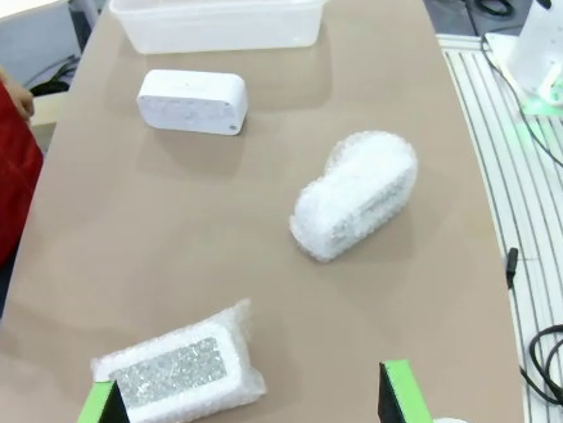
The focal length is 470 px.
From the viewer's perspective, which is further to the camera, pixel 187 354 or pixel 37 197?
pixel 37 197

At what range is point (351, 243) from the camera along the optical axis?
488mm

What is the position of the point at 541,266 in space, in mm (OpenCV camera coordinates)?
(406, 77, 648)

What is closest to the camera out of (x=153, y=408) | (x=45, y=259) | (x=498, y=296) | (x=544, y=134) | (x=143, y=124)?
(x=153, y=408)

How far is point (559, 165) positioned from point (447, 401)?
0.542 meters

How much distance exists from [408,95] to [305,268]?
309 mm

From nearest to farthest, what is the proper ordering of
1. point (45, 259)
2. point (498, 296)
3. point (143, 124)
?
point (498, 296)
point (45, 259)
point (143, 124)

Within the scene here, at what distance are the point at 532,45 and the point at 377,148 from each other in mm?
539

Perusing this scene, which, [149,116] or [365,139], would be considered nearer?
[365,139]

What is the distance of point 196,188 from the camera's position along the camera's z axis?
0.573 meters

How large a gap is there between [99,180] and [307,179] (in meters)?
0.272

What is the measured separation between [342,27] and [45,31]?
2.197 metres

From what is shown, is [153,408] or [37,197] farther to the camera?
[37,197]

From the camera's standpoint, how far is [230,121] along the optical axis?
58.5 cm

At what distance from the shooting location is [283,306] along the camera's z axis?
19.32 inches

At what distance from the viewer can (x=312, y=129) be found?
617 mm

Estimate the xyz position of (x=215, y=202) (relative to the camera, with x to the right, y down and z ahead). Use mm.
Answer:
(-79, -11, 560)

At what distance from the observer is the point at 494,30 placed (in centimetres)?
209.2

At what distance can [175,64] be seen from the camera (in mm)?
696

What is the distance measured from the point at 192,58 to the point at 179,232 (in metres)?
0.311

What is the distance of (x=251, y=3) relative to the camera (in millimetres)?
609

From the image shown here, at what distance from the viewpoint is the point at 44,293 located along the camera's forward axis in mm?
502

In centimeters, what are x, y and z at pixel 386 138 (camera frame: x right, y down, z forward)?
(11.3, -8.0, 49.5)
